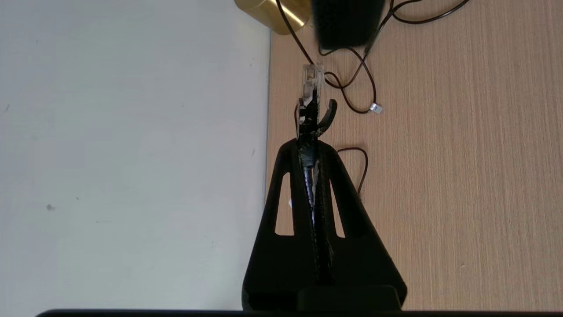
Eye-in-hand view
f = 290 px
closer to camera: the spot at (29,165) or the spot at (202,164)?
the spot at (29,165)
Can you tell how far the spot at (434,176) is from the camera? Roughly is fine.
0.38 m
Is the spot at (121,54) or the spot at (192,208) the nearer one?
the spot at (121,54)
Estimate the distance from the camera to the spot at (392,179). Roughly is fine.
0.41 m
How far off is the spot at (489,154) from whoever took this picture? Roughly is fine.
0.34 m
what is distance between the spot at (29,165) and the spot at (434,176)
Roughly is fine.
0.48 m
